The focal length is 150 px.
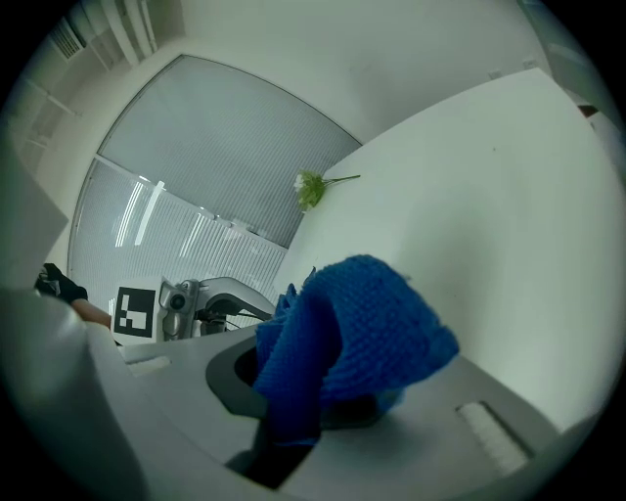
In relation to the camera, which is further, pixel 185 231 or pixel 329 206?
pixel 185 231

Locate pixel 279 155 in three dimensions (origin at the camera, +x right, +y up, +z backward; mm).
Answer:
(-209, 615, -885)

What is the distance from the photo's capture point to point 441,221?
0.145m

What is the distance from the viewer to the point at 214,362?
0.046 meters

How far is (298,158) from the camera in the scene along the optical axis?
0.933m

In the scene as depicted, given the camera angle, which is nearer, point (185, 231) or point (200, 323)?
point (200, 323)

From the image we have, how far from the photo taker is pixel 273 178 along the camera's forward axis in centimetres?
89.3

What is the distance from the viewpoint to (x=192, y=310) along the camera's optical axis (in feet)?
0.444

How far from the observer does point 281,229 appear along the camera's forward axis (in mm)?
949

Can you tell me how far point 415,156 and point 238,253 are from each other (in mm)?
946

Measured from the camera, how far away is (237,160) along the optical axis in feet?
2.612

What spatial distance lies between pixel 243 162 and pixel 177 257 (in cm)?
72.4

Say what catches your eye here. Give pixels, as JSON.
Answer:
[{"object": "cloth", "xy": [342, 333]}]

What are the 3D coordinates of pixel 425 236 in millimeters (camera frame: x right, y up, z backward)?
(147, 13, -159)

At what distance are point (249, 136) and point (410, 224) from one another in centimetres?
107.2

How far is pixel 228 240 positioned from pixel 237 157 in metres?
0.531

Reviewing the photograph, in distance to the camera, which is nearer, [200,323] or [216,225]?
[200,323]

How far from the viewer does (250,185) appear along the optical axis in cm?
84.9
